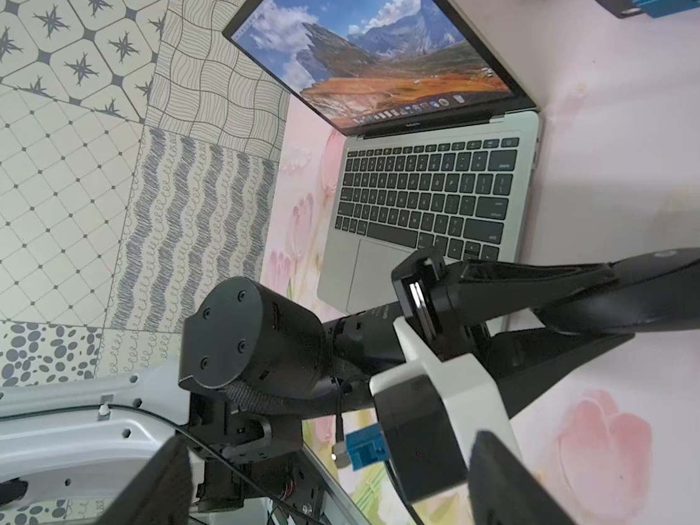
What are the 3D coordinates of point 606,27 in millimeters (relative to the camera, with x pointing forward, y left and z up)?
(293, -180, 156)

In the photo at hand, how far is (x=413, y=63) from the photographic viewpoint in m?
0.34

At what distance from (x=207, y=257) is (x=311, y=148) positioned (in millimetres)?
311

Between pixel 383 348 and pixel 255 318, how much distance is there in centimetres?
7.9

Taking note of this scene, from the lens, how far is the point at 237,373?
0.21 m

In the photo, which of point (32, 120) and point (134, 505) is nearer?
point (134, 505)

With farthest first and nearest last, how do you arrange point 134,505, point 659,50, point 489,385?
point 659,50, point 489,385, point 134,505

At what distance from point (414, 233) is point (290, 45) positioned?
0.22 m

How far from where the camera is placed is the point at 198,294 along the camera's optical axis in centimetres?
83.2

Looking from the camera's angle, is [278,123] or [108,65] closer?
[108,65]

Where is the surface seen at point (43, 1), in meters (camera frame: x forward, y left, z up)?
(0.635, 0.515, 0.407)

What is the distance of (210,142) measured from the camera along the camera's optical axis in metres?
0.80

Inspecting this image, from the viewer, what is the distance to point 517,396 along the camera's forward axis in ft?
0.74

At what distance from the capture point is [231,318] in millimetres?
231

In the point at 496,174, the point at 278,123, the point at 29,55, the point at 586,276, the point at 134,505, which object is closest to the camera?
the point at 134,505

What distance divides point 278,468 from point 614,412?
1.475 ft

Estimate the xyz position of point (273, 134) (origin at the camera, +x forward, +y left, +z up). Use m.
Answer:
(0.871, 0.166, 0.259)

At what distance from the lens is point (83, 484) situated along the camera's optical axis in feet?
1.11

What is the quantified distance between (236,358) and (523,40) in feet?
1.09

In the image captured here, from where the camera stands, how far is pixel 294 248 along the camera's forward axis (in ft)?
2.31

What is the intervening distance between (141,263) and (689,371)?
78.1 cm

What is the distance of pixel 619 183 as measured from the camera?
0.28 metres

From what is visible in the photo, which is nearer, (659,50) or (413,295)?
(413,295)
